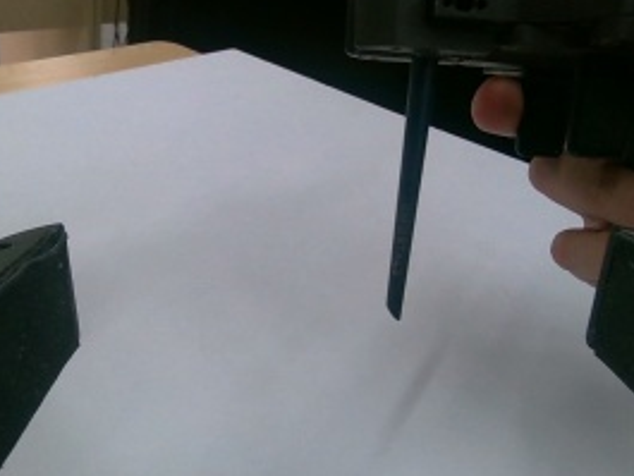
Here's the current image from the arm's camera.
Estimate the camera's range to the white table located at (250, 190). 336 millimeters
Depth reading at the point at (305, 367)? 223 millimeters
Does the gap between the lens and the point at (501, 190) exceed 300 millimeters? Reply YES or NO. YES
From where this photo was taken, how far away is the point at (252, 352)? 222 millimeters
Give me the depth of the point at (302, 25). 1095 millimeters
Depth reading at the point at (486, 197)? 406 millimeters
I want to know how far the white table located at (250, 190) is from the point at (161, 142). 81 millimeters
